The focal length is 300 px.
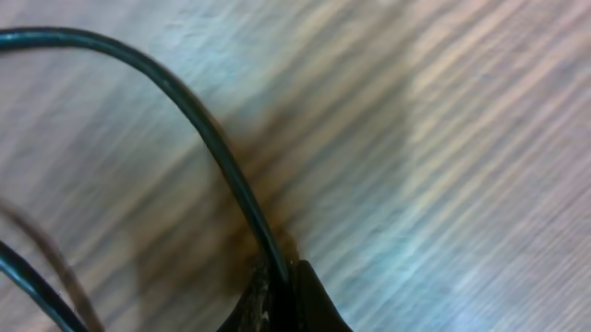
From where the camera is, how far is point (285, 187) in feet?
0.312

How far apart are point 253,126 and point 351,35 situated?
4.0 cm

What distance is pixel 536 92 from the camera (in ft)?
0.323

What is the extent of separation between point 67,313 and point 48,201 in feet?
0.117

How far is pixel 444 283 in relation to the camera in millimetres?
106

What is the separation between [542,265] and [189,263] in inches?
4.93

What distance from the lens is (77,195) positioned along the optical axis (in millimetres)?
89

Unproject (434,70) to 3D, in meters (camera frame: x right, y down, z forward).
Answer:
(0.045, -0.030, 0.094)

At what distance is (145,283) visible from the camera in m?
0.095

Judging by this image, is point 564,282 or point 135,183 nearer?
point 135,183

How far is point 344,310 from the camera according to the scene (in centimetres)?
10.3

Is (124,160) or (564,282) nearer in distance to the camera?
(124,160)

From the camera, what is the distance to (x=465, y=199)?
4.00 inches

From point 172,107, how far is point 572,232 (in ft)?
0.475

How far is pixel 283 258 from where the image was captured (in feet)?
0.310

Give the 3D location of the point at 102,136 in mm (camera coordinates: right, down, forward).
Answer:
(-55, -8, 87)

